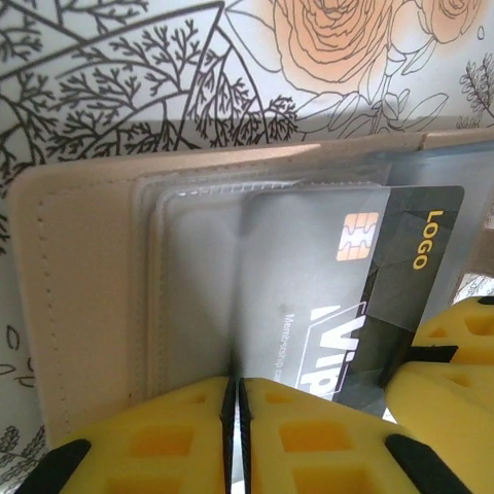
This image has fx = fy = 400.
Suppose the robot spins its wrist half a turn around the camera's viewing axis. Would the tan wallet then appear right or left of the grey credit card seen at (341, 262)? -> right
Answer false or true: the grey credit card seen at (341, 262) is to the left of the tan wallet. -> false
